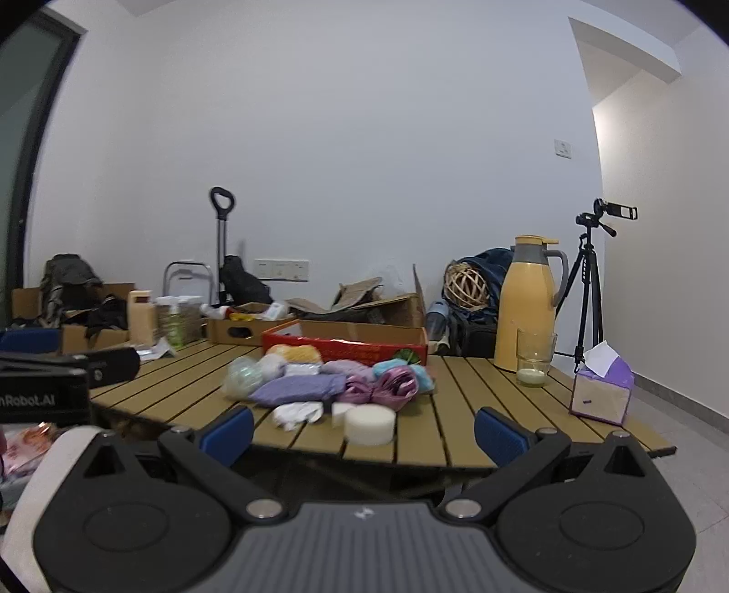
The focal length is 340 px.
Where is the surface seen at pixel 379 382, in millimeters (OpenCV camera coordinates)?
(19, 75, 486)

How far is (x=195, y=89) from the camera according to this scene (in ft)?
4.408

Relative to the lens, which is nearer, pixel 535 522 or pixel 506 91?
pixel 535 522

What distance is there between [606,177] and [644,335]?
1466mm

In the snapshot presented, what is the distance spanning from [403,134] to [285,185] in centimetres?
57.6

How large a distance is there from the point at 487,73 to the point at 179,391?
71.27 inches

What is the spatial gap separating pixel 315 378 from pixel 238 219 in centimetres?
123.0

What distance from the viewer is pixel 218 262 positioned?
1221 millimetres

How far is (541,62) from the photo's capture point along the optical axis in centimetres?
119.8

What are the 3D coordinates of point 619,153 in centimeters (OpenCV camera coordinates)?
(221.1, -153.3, 204.2)

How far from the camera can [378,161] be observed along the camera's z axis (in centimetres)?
136.1

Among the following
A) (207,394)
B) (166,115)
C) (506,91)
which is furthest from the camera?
(166,115)

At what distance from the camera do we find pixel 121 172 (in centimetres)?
142.6

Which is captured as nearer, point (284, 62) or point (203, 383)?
point (203, 383)

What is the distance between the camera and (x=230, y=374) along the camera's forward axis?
47.6 cm

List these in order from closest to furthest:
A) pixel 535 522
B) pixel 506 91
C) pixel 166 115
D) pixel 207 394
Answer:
pixel 535 522, pixel 207 394, pixel 506 91, pixel 166 115

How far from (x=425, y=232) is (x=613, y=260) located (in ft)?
6.749

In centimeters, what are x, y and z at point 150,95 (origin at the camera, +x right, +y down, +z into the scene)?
(-128.7, -139.6, 135.0)

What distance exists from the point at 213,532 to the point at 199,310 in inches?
37.88

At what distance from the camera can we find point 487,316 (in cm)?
119.9

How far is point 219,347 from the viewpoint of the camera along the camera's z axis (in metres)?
0.826

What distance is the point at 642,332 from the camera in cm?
190.5

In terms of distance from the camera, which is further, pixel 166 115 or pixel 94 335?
pixel 166 115
